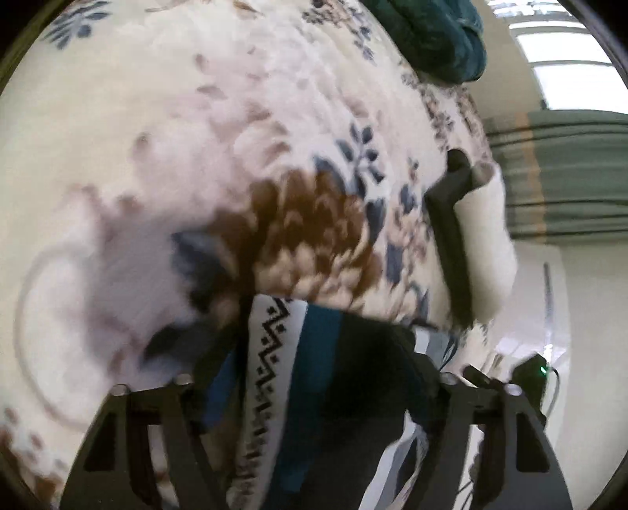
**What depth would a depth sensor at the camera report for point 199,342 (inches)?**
4.0 inches.

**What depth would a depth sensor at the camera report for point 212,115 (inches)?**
4.3 inches.

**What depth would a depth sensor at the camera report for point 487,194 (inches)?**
9.9 inches.

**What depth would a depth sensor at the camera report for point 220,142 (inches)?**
4.5 inches.

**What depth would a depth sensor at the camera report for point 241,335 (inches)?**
4.3 inches.

